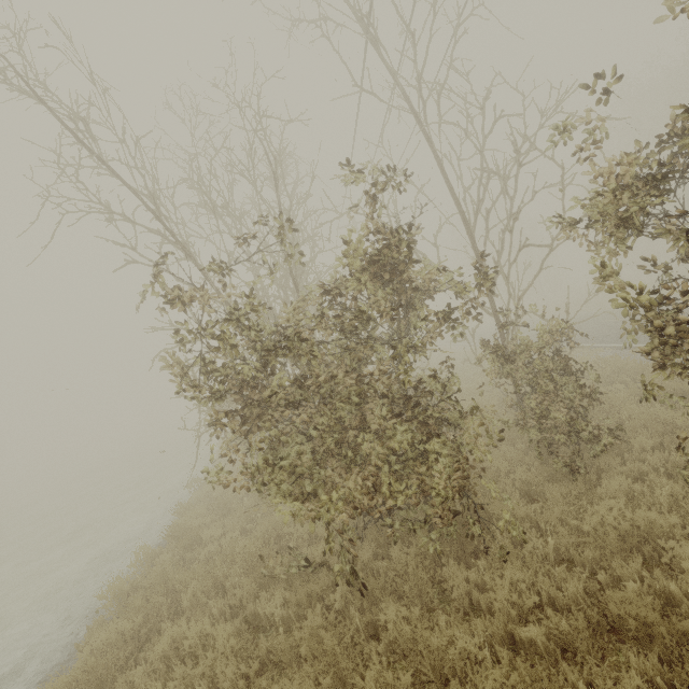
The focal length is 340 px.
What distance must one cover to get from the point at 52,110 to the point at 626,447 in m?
11.8

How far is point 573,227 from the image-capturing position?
3900 millimetres

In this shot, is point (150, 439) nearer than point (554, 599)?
No

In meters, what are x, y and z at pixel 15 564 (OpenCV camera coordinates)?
(-12.88, 8.62, 13.49)

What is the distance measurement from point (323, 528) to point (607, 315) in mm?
20790

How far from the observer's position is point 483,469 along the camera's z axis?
5.21 metres

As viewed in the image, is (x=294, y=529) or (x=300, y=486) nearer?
(x=300, y=486)

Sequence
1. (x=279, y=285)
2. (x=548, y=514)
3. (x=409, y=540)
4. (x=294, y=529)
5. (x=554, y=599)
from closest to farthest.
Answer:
1. (x=554, y=599)
2. (x=548, y=514)
3. (x=409, y=540)
4. (x=294, y=529)
5. (x=279, y=285)

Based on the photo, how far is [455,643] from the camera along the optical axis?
3803 mm

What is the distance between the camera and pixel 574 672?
3367 millimetres

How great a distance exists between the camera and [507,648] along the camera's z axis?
3809 millimetres

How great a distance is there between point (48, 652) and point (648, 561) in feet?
34.3

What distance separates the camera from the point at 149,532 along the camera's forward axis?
37.2 ft

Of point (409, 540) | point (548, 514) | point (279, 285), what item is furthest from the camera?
point (279, 285)

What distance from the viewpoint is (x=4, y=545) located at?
1656 centimetres

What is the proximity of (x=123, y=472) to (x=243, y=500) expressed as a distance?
19600mm

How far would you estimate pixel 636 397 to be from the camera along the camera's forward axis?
7.85 m

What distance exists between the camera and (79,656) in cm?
534

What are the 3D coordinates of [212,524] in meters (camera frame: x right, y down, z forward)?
(-3.40, 4.65, 8.88)

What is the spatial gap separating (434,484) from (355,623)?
225 centimetres

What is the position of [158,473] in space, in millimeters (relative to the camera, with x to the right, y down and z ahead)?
(-11160, 7731, 20703)

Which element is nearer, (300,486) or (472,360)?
(300,486)
